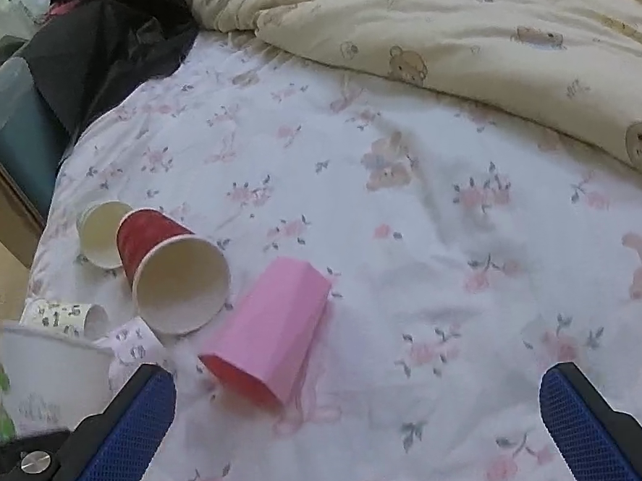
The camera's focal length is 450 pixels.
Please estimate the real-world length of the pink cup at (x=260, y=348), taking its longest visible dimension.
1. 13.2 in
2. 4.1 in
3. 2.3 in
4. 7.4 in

2. 4.1 in

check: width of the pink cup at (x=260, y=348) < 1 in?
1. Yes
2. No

2. No

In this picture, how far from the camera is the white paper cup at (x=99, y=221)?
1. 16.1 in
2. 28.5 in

1. 16.1 in

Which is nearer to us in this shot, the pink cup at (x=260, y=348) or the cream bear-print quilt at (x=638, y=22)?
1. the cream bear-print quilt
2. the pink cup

2. the pink cup

